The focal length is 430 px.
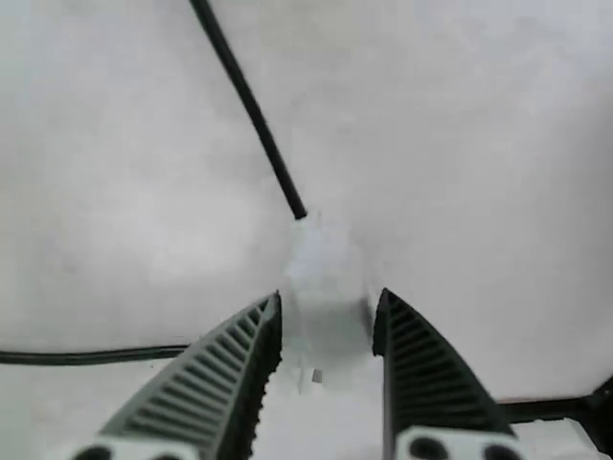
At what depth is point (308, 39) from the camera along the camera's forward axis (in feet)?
0.34

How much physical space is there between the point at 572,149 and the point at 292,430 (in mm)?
161

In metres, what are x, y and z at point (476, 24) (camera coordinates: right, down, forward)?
(0.044, -0.049, 0.108)

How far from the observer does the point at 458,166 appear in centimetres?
13.0

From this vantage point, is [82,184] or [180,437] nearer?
[180,437]

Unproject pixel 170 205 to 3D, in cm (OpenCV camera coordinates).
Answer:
(-3.7, -0.6, 12.7)

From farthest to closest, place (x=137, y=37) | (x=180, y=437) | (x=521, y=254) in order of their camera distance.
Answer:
(x=521, y=254)
(x=137, y=37)
(x=180, y=437)

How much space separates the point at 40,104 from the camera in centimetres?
10.7

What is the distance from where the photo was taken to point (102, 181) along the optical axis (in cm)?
12.0

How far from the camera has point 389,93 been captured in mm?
115

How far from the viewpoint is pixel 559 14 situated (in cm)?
10.8

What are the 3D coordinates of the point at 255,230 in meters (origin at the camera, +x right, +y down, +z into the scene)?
(-0.013, 0.002, 0.135)

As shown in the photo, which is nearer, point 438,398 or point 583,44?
point 438,398

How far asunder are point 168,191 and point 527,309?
14.1 cm

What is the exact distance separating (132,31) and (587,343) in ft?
0.68

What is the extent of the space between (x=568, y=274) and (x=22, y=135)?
0.18 m

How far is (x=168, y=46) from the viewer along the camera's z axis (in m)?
0.10

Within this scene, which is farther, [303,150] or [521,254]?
[521,254]

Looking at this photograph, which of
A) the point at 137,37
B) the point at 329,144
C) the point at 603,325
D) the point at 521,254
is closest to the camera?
the point at 137,37

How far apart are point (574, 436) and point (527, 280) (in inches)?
5.15

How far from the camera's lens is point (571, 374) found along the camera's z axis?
200 mm

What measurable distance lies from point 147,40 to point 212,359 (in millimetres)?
75

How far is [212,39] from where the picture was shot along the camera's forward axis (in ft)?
0.34
